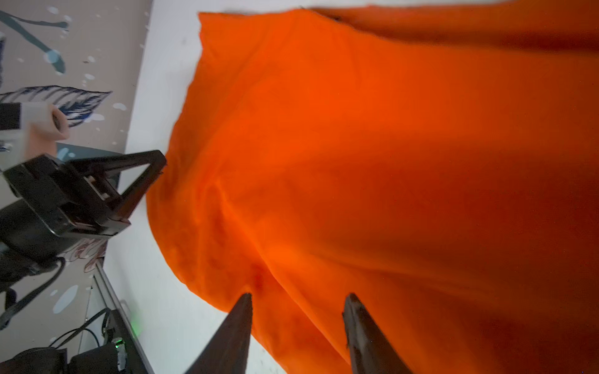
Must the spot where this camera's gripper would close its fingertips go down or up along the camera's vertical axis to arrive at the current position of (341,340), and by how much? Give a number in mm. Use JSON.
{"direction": "down", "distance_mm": 37}

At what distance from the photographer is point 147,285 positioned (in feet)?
1.163

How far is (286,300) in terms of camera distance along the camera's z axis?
16.5cm

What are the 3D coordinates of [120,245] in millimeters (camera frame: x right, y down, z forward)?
(-391, 126, 460)

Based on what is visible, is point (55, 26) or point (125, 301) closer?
point (125, 301)

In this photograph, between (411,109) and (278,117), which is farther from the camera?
(278,117)

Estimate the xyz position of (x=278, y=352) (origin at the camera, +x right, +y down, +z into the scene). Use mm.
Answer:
(-15, 117, 155)

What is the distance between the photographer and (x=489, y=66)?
10.1 cm

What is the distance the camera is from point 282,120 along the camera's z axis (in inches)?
7.28

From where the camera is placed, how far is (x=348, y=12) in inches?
6.55

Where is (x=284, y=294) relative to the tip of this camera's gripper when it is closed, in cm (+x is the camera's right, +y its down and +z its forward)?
(-1.0, 3.2, 7.3)

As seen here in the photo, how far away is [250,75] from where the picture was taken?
0.727 feet

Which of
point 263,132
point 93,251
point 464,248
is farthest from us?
point 93,251

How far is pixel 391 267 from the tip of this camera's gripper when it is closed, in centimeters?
6.1

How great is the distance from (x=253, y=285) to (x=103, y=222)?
15.8 cm

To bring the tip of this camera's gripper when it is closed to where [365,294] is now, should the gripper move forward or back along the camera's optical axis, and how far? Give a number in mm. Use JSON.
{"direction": "forward", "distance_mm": 30}

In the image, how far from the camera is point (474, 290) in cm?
10.3

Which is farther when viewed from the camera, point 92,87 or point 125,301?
point 92,87

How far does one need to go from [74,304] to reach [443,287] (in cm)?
82.1

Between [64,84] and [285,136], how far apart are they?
615mm

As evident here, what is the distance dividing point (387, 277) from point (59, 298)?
2.582 feet

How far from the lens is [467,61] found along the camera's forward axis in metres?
0.107

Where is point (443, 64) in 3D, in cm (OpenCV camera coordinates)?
(7.7, -6.0, 11.2)

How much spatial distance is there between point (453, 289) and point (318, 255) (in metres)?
0.075

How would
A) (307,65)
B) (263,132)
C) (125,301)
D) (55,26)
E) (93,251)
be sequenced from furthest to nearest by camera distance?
(93,251)
(55,26)
(125,301)
(263,132)
(307,65)

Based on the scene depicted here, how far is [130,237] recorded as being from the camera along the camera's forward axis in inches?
16.86

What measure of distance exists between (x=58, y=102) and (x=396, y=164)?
705mm
